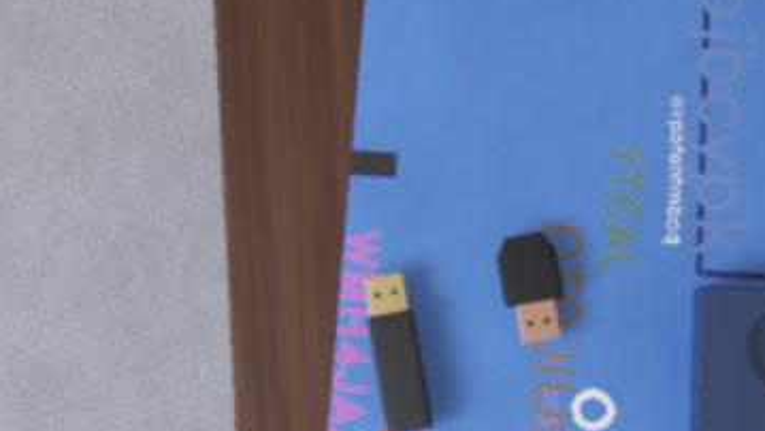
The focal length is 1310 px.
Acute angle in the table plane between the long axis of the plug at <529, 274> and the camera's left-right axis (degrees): 81°
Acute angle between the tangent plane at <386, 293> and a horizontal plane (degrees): 0°
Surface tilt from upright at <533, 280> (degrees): 90°
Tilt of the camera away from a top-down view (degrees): 10°
